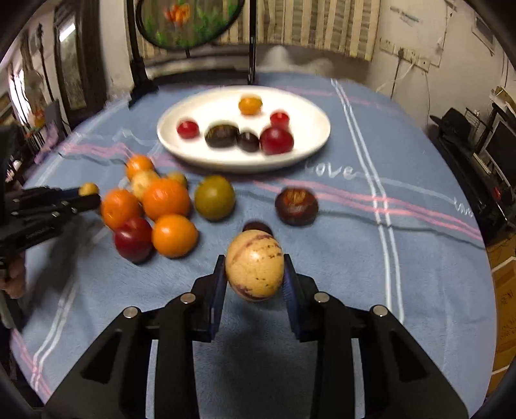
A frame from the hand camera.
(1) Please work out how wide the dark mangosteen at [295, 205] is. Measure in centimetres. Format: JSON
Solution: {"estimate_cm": 4.0}
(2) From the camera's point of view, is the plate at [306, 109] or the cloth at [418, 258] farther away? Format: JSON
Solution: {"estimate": "plate"}
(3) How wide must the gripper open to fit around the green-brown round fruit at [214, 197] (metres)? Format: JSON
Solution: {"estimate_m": 0.038}
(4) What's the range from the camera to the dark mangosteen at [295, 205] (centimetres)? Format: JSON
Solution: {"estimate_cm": 17.4}
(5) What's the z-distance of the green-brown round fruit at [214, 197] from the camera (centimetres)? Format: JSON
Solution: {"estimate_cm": 16.7}
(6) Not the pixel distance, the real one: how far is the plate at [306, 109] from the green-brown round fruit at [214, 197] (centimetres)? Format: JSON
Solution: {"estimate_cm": 24.1}
